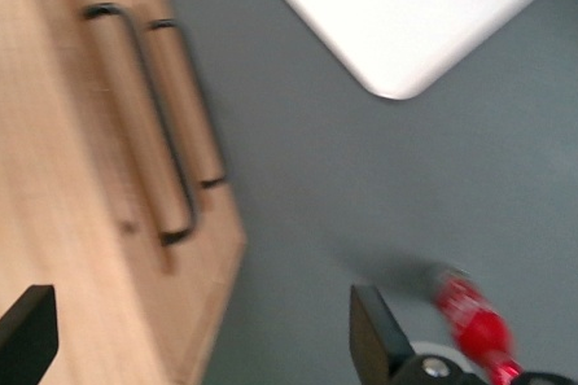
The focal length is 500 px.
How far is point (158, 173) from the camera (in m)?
0.379
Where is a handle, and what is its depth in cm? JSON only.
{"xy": [106, 9], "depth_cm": 35.1}
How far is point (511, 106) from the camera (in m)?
0.560
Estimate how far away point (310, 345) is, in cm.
62.7
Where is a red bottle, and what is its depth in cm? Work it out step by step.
Location: (480, 331)
Edge pixels: (456, 341), (494, 310)
Span in the image = sqrt((494 - 456)**2 + (341 - 310)**2) = 49 px
Physical span ~ 5.1 cm
Depth = focal length * physical span / span in the image = 500 * 5.1 / 49 = 52.0 cm
